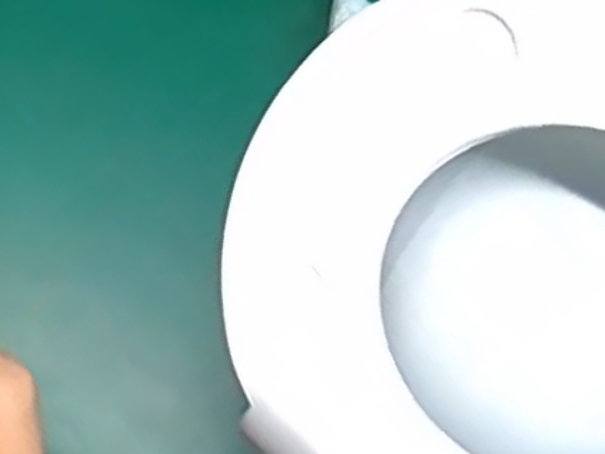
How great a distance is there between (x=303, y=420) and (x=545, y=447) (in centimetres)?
3.1

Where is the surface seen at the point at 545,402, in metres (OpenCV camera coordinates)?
(0.030, 0.022, 0.132)

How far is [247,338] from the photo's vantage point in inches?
5.45

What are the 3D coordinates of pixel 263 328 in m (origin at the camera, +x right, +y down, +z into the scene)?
(-0.006, 0.014, 0.138)

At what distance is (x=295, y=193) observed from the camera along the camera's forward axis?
0.435ft

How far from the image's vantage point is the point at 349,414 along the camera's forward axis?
13.7 centimetres

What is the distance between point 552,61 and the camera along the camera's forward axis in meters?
0.117

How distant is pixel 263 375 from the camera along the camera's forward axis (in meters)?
0.139

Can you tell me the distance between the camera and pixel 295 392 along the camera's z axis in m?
0.138

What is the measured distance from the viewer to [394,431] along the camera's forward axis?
136mm

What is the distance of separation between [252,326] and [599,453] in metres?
0.045

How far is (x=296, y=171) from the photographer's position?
132 mm

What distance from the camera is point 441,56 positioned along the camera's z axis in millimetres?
121

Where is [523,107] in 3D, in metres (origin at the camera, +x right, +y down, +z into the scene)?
(0.025, -0.014, 0.118)
